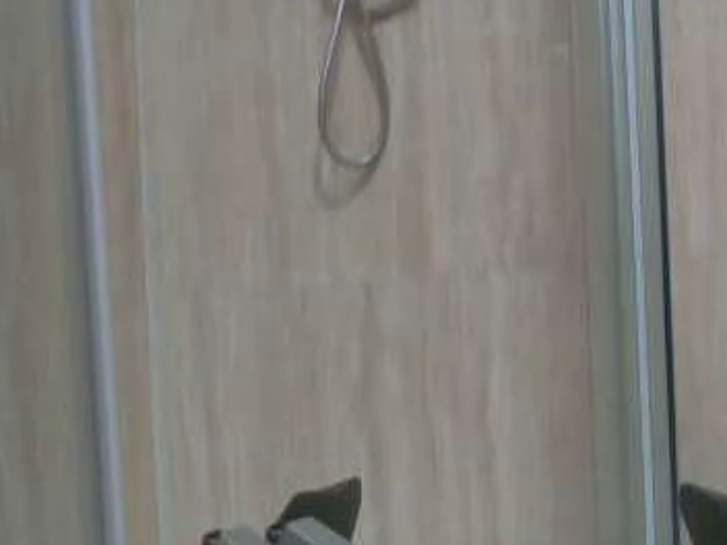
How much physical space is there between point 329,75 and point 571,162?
17.28 inches

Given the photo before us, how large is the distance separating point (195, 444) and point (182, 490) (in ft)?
0.216

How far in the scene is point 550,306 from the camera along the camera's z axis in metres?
1.125

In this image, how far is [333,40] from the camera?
1.224m

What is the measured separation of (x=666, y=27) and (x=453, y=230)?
0.443 m

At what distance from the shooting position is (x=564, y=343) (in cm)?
111.8

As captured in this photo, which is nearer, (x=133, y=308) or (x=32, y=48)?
(x=32, y=48)

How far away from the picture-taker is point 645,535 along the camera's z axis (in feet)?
2.346

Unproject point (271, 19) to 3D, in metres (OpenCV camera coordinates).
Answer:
(-0.155, -0.337, 1.252)

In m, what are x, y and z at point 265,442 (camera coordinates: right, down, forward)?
(-0.167, 0.227, 1.257)

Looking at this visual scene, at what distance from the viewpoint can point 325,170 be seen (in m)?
1.228

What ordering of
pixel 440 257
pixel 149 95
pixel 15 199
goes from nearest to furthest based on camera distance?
pixel 15 199 < pixel 440 257 < pixel 149 95

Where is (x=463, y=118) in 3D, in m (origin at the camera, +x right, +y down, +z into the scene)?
(0.177, -0.201, 1.168)

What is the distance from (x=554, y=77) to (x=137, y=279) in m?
0.775

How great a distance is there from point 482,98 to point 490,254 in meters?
0.205

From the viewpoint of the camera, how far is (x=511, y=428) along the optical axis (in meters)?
1.143

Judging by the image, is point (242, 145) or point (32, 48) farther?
point (242, 145)

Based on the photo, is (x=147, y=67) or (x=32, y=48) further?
(x=147, y=67)

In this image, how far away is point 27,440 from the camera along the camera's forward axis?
1.044 meters

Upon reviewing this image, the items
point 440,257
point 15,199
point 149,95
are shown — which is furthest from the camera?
point 149,95

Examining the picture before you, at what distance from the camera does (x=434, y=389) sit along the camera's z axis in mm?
1180

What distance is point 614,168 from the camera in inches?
27.97

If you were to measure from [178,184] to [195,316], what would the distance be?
0.589 ft
